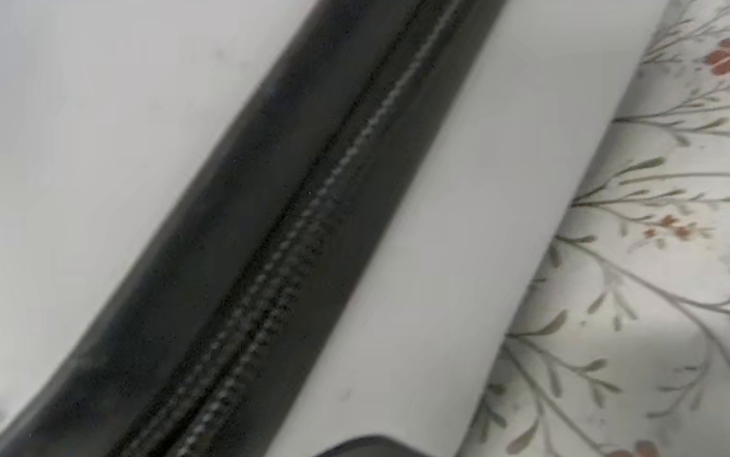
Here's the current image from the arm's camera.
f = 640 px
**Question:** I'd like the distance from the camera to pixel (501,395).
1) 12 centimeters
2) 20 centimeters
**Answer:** 2)

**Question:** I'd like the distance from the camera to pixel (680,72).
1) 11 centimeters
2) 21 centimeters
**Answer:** 2)

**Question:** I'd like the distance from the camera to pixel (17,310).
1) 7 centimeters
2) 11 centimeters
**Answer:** 1)

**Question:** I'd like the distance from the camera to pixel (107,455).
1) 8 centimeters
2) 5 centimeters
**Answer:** 1)

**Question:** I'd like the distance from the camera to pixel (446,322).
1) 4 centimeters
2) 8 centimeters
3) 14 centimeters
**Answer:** 3)

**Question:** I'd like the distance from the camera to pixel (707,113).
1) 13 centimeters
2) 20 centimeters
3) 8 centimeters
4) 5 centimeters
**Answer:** 2)

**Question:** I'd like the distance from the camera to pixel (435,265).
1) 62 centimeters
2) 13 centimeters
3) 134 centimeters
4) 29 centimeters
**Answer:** 2)

